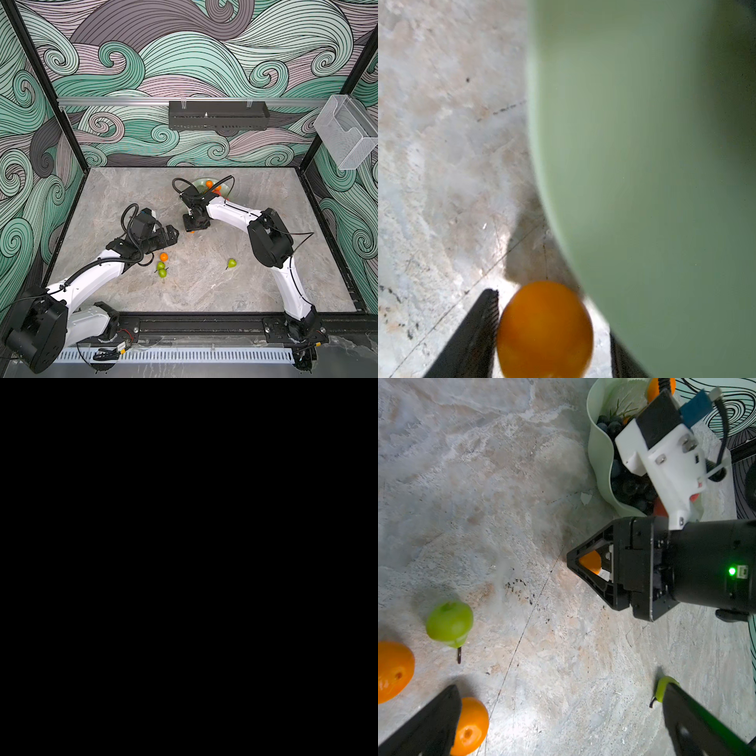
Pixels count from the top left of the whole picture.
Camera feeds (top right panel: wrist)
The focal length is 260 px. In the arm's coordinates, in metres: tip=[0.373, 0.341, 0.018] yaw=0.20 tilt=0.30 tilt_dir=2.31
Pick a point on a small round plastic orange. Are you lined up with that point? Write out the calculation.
Small round plastic orange: at (544, 344)
Going straight down, the gripper lands at: (547, 303)
Offset right in the picture ≈ 0.001 m
Offset up in the picture ≈ 0.002 m
Picture right, in the arm's axes = (cos(yaw), sin(yaw)) = (cos(0.20), sin(0.20)) = (0.980, 0.199)
Picture up, in the arm's axes = (-sin(yaw), cos(yaw)) = (-0.199, 0.980)
Move = offset right × picture right + offset up × picture up = 0.001 × (0.980, 0.199) + 0.002 × (-0.199, 0.980) = (0.001, 0.002) m
New position = tip + move = (0.373, 0.341) + (0.001, 0.002) = (0.374, 0.343) m
Distance to move = √(0.001² + 0.002²) = 0.002 m
Lined up (within 0.02 m)? 0.002 < 0.02, so yes
